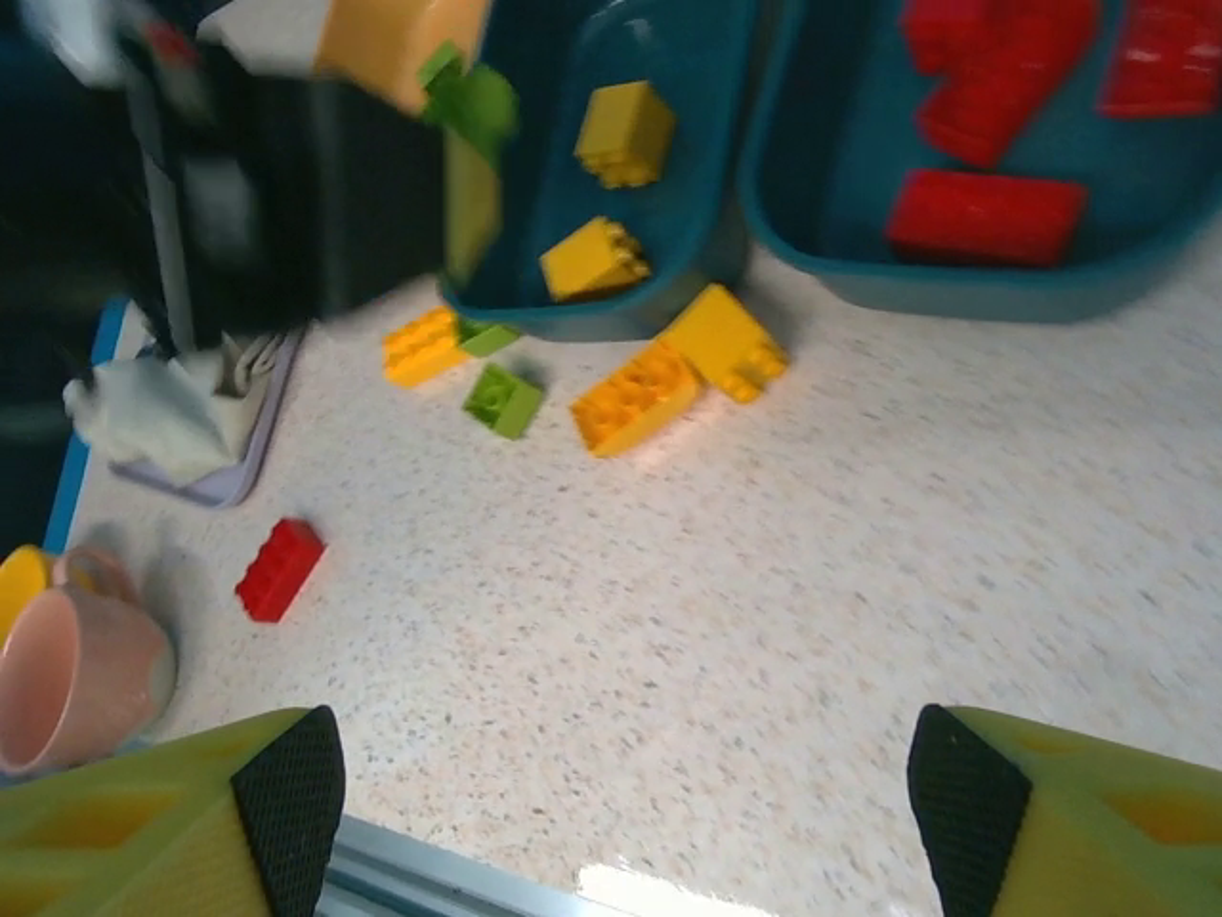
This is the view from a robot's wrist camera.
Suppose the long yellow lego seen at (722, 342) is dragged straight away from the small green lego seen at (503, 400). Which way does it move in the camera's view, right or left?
right
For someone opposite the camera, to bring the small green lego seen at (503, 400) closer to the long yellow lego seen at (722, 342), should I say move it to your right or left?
left
